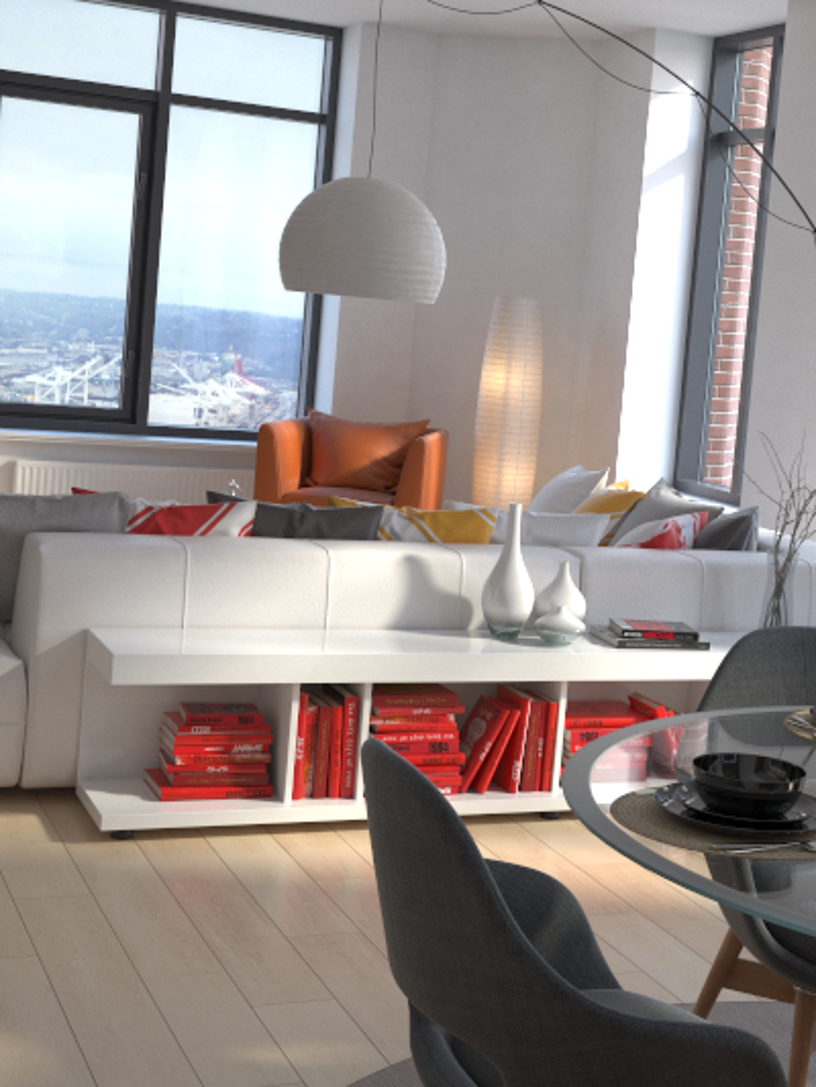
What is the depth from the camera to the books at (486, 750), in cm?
524.6
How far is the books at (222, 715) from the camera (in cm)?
496.0
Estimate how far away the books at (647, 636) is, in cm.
549.3
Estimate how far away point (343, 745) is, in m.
5.051
